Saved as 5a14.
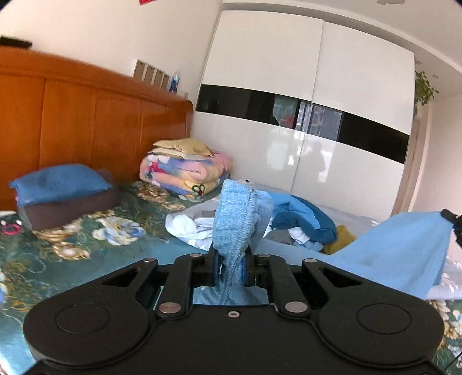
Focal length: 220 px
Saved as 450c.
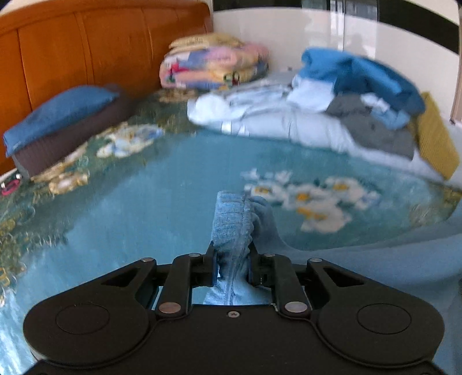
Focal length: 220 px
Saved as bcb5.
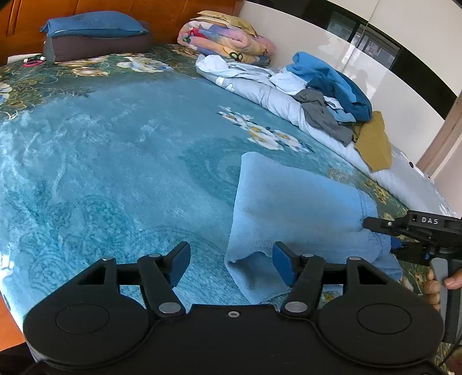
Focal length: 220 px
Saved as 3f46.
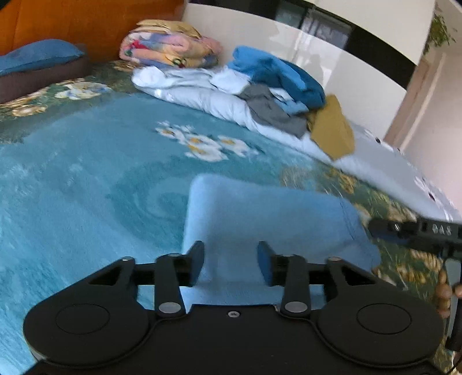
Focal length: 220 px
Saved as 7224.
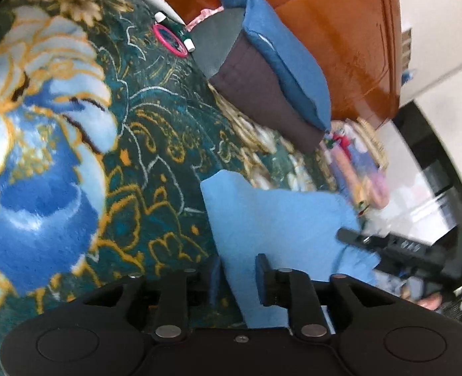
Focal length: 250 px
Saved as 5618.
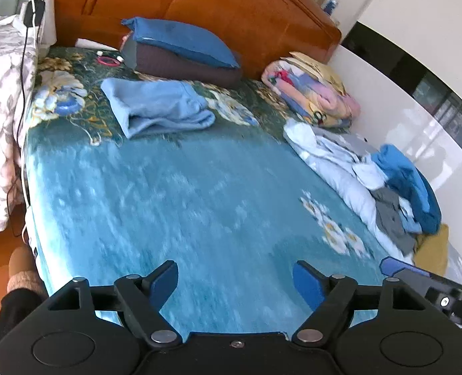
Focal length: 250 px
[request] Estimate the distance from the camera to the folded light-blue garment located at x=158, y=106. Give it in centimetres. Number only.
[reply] 47
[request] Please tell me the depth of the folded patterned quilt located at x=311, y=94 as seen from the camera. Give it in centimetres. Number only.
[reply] 111
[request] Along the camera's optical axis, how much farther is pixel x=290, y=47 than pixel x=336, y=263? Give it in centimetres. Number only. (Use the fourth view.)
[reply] 133
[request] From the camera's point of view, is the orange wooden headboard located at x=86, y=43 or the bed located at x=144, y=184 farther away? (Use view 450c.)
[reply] orange wooden headboard
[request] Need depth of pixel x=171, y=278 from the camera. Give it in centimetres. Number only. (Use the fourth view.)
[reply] 8
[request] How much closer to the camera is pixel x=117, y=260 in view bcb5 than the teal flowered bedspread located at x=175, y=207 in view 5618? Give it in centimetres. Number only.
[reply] 19
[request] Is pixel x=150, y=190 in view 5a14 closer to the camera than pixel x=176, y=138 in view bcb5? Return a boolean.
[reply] False
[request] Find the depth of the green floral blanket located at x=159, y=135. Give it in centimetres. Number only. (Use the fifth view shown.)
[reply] 19
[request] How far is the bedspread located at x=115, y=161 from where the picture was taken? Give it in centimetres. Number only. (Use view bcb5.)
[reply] 23
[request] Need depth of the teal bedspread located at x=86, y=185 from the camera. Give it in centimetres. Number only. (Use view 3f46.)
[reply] 24
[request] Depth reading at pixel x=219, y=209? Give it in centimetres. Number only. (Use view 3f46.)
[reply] 22
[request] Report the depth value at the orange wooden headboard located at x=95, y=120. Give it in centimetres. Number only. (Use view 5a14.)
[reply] 81
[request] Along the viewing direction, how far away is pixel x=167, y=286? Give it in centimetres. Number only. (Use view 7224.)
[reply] 8
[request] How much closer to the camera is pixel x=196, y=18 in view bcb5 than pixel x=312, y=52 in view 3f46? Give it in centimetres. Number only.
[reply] 47
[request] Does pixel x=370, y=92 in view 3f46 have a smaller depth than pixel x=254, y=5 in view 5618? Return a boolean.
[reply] False
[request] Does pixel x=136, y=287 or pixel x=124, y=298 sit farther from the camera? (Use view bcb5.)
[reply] pixel x=136, y=287
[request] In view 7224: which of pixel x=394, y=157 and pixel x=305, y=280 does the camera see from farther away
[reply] pixel x=394, y=157
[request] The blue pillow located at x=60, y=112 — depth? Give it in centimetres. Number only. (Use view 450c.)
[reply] 44
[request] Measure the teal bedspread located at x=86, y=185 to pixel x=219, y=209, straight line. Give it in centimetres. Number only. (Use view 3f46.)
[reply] 18
